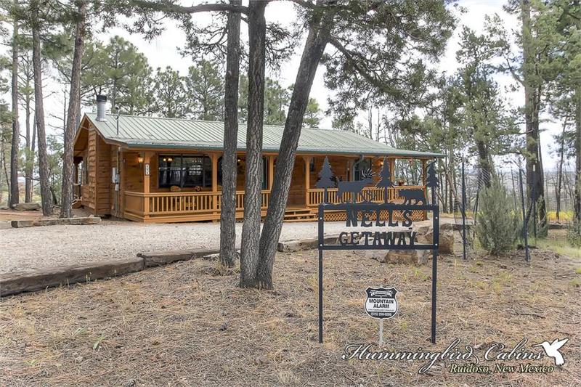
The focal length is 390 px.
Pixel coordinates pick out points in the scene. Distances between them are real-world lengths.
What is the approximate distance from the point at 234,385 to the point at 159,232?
24.9ft

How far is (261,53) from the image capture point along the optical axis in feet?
13.9

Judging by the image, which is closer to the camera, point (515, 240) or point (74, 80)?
point (515, 240)

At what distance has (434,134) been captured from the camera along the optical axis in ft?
52.1

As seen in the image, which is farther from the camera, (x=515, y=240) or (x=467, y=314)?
(x=515, y=240)

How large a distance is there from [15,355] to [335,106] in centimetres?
492

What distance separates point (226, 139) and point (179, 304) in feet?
7.26

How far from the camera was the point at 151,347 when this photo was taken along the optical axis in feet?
10.0

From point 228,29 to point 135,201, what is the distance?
870 centimetres

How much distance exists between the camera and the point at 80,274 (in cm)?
485

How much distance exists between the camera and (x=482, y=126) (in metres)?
14.3

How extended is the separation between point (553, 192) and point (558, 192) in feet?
31.9

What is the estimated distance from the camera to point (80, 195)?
58.1 ft

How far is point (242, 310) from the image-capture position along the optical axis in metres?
3.82

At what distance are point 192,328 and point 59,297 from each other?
1.87 m

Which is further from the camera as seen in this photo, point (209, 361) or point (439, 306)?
point (439, 306)

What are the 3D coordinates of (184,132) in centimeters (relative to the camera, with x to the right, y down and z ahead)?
(-395, -226, 1441)

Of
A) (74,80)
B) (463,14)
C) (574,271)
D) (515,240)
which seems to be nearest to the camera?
(463,14)

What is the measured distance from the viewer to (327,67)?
226 inches

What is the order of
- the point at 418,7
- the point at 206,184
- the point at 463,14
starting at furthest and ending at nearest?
the point at 206,184 > the point at 463,14 > the point at 418,7

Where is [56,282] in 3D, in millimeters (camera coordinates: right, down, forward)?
(-2798, 1058, 4637)

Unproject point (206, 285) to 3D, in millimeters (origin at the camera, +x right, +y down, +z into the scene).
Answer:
(-994, 1093, 4602)

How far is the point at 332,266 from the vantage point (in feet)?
19.0
